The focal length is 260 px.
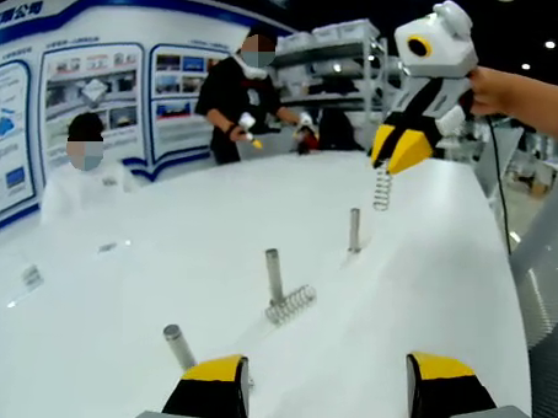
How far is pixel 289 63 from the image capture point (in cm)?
281.6

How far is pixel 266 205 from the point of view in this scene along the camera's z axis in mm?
561

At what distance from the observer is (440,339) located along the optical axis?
0.543ft

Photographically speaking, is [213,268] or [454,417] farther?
[213,268]

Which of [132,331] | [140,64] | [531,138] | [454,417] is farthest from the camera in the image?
[531,138]

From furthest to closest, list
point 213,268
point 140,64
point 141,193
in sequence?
point 140,64
point 141,193
point 213,268

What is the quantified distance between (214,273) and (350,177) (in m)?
0.618

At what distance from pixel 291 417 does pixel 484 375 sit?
0.481 ft

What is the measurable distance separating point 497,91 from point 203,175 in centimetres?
103.9

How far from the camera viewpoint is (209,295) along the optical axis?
0.866 ft

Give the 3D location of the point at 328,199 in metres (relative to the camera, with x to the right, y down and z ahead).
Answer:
(0.112, -0.022, 0.584)

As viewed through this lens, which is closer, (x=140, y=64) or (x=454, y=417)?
(x=454, y=417)

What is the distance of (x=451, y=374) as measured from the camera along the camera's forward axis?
0.064 m

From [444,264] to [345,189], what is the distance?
16.12 inches

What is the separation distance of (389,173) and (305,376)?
0.189 meters

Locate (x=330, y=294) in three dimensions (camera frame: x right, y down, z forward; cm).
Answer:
(5.0, 8.6, 25.0)

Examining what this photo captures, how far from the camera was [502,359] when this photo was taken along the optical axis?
124 mm

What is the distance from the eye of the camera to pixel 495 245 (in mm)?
305

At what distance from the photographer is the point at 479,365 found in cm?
12.8

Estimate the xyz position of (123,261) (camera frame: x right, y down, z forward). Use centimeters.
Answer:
(-25.1, 7.4, 35.6)

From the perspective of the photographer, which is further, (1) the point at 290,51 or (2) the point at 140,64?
(1) the point at 290,51

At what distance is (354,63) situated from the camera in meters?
3.245
